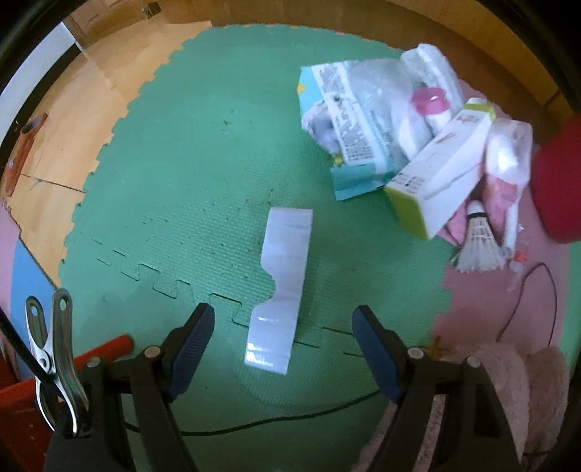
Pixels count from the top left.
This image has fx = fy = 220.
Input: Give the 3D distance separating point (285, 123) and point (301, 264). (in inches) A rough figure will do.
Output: Roughly 8in.
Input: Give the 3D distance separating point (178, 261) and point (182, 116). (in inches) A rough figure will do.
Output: Roughly 9in.
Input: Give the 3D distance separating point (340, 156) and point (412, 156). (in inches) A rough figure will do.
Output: Roughly 3in.
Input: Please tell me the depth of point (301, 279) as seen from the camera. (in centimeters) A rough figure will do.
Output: Point (301, 279) sits about 14cm away.
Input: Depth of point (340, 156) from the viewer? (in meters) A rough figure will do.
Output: Roughly 0.19m from the viewpoint.
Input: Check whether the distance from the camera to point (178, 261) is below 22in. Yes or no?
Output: Yes.
